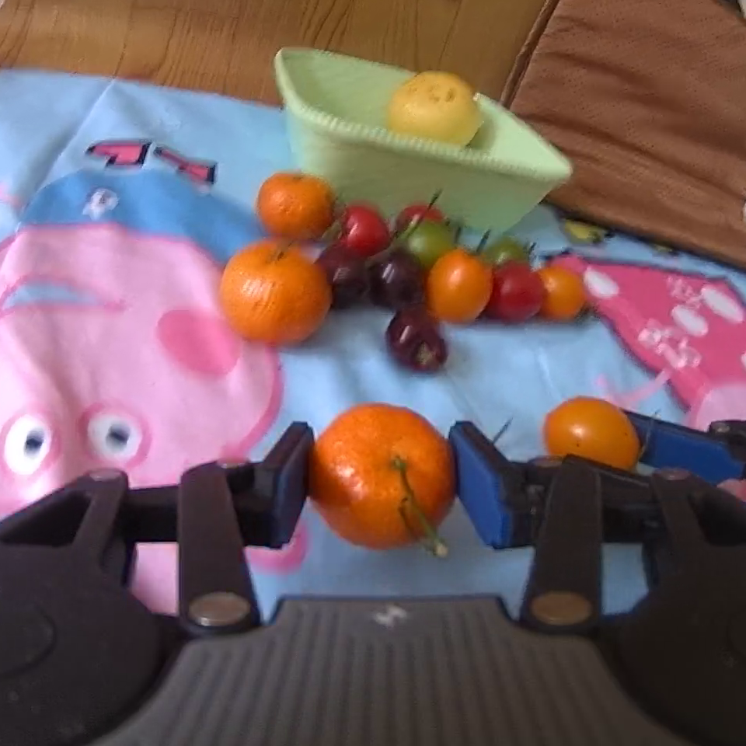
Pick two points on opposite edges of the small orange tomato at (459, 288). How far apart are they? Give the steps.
True span ~ 2.9 cm
Edge pixels: (428, 272), (487, 302)
Apparent span = sqrt((487 - 428)**2 + (302 - 272)**2) = 66 px
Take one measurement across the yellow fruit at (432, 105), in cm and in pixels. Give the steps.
True span ~ 6.4 cm
Edge pixels: (391, 97), (481, 115)
Apparent span = sqrt((481 - 391)**2 + (115 - 97)**2) = 92 px
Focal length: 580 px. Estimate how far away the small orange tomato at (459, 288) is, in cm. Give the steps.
Distance from the camera = focal length * true span / apparent span = 580 * 2.9 / 66 = 25.5 cm
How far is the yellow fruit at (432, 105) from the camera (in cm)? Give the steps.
Distance from the camera = focal length * true span / apparent span = 580 * 6.4 / 92 = 40.3 cm
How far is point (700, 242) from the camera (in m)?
0.443
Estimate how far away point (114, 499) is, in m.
0.084
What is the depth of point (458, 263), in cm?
24.9
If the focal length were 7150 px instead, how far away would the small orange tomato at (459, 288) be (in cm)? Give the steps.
Distance from the camera = focal length * true span / apparent span = 7150 * 2.9 / 66 = 314.2 cm
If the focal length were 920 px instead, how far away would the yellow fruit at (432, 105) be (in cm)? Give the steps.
Distance from the camera = focal length * true span / apparent span = 920 * 6.4 / 92 = 64.0 cm
